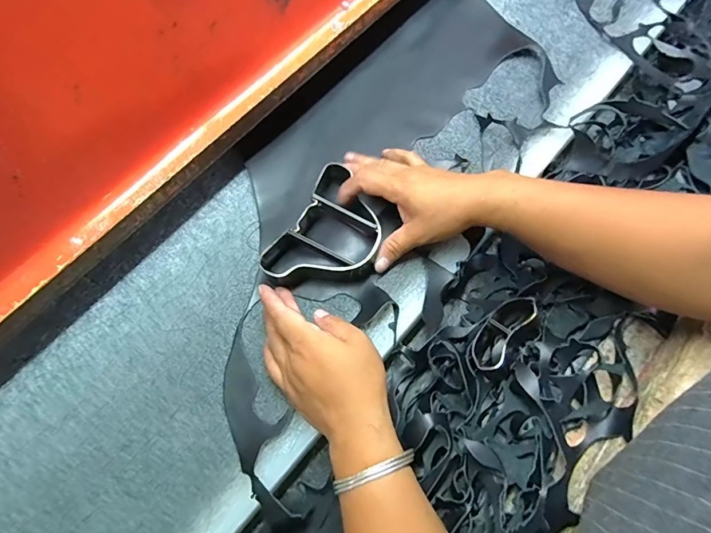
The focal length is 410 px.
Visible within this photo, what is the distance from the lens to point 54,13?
0.264m

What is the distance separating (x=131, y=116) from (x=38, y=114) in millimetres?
72

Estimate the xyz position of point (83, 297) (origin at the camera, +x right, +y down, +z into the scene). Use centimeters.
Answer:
(-27.5, 3.2, 42.0)

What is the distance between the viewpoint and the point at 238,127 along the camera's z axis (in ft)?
1.381

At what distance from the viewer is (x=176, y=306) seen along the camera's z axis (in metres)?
0.415

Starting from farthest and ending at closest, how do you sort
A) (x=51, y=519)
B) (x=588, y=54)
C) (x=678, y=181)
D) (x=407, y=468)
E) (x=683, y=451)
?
(x=588, y=54) > (x=678, y=181) > (x=51, y=519) > (x=407, y=468) > (x=683, y=451)

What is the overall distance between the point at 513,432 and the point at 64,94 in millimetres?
443

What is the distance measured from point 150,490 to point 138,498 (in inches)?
0.41

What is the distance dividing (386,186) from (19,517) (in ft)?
1.387

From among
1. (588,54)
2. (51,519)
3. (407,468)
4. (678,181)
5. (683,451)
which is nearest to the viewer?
(683,451)

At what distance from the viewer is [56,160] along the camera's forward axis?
0.322m

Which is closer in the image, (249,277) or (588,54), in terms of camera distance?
(249,277)

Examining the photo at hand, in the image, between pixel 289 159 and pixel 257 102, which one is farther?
pixel 289 159

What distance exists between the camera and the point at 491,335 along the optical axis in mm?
397

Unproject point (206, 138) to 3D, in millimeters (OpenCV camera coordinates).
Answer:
(-146, -127, 404)

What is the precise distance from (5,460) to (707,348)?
2.031ft

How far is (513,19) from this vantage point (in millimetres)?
542

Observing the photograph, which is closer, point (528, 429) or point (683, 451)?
point (683, 451)

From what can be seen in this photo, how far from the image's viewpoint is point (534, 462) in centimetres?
34.2

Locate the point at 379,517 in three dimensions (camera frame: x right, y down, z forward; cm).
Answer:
(1.6, 16.5, 27.3)

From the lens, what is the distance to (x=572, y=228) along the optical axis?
34.4cm

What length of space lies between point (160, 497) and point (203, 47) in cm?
39.4

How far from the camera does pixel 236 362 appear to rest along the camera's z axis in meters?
0.389
